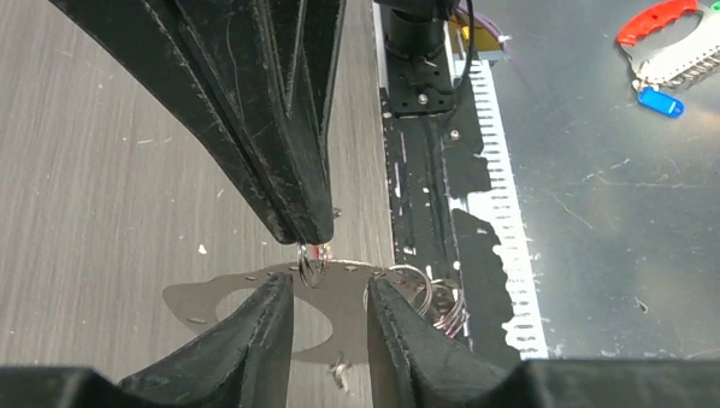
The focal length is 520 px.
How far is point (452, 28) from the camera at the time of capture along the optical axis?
2.094 ft

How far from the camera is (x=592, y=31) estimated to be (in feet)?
2.080

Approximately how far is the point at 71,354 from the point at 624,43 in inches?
26.71

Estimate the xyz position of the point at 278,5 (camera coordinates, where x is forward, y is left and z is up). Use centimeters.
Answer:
(11.7, 1.8, 4.4)

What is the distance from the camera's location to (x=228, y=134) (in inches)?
4.48

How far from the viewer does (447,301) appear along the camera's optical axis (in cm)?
47.9

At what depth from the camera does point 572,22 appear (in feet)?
2.108

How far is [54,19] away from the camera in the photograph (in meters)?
0.662

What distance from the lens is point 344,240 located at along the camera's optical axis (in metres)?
0.519

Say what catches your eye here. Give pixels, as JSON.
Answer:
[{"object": "thin silver band", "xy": [311, 271]}]

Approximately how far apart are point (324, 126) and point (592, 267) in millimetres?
434

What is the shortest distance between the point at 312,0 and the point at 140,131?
503mm

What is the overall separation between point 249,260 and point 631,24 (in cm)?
51.5

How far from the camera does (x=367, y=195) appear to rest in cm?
54.2

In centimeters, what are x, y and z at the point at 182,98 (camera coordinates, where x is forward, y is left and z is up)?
(10.7, 3.7, 2.2)

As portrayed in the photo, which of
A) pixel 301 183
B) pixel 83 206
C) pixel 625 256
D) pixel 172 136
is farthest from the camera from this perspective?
pixel 172 136

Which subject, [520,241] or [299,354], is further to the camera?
[520,241]

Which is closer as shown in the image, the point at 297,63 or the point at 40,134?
the point at 297,63
